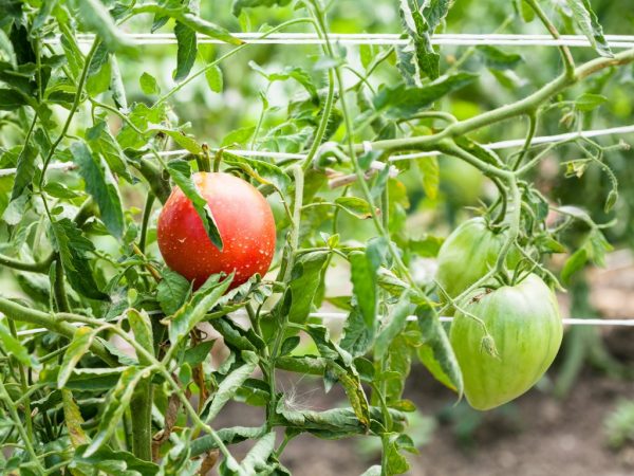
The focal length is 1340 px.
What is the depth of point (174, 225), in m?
0.824
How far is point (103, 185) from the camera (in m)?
0.716
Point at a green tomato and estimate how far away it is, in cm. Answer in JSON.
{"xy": [509, 342], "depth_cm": 87.0}
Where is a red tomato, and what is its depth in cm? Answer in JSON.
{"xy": [231, 225], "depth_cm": 82.0}
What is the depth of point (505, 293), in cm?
86.7
